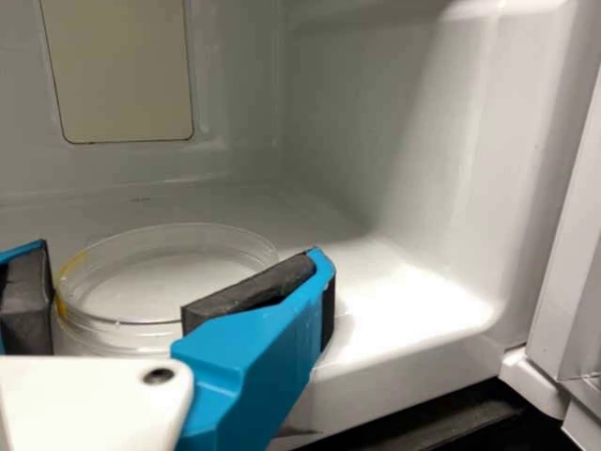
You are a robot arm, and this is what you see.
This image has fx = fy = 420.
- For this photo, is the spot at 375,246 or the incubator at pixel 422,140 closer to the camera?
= incubator at pixel 422,140
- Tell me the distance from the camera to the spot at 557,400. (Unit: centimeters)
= 18.4
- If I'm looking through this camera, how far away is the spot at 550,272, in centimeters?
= 17.8
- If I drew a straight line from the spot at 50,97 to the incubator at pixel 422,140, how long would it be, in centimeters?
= 28.9
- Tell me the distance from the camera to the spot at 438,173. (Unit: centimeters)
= 22.1
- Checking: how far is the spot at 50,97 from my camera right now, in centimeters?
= 33.6
